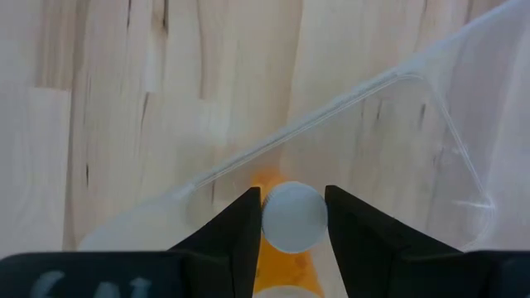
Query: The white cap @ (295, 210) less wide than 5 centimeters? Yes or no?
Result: yes
